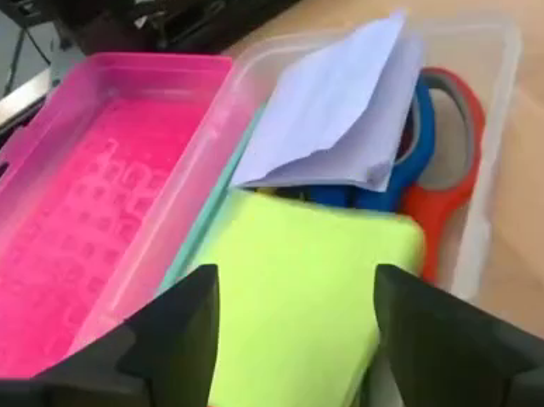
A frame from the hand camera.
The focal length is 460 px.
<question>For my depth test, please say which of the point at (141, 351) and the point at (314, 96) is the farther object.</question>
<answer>The point at (314, 96)</answer>
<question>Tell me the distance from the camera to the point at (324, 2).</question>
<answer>295 millimeters</answer>
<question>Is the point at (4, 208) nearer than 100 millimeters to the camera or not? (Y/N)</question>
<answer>N</answer>
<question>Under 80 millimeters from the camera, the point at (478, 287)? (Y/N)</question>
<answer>N</answer>
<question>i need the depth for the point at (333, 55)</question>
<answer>186 millimeters</answer>
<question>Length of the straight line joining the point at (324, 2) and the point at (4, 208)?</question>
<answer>237 millimeters</answer>
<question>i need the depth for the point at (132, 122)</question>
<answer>292 millimeters</answer>
